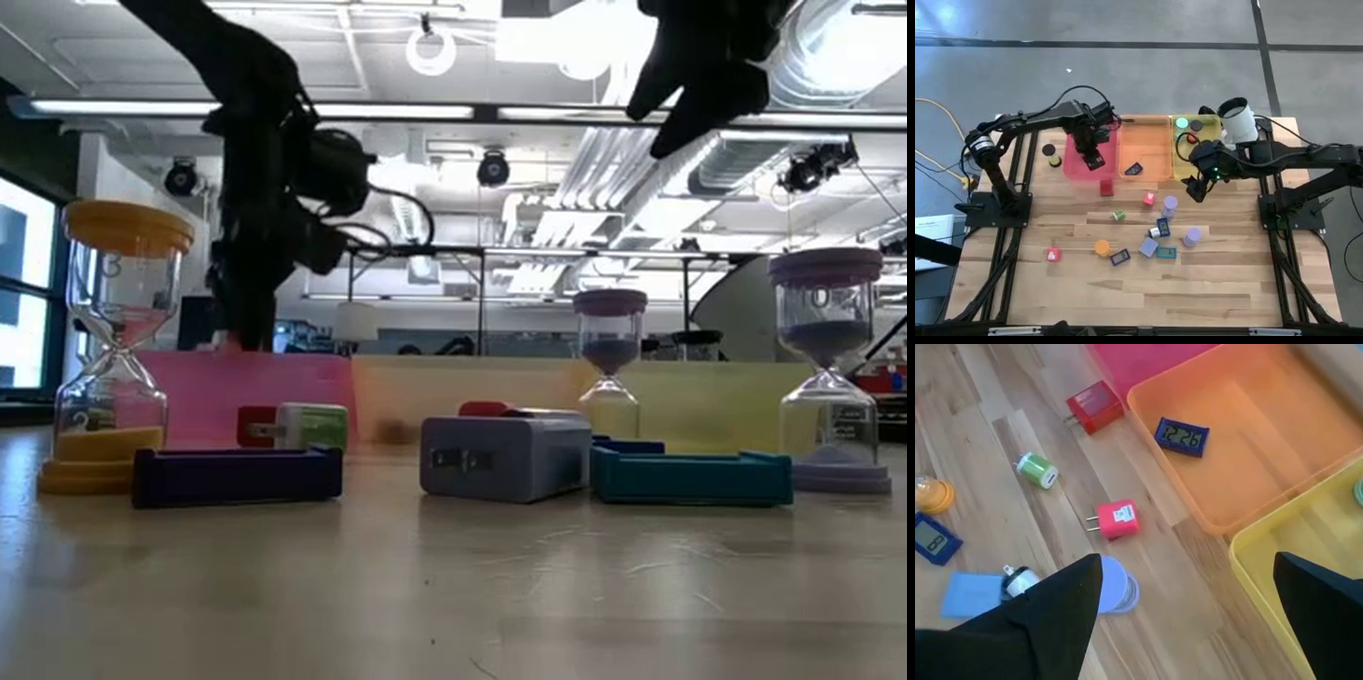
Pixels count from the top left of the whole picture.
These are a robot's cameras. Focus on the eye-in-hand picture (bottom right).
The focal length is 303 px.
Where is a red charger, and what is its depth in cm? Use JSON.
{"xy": [1095, 407], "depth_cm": 37.2}
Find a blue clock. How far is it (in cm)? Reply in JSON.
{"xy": [929, 538], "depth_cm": 33.8}
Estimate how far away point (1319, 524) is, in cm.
33.8
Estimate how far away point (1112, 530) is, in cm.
31.6
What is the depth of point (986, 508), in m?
0.360
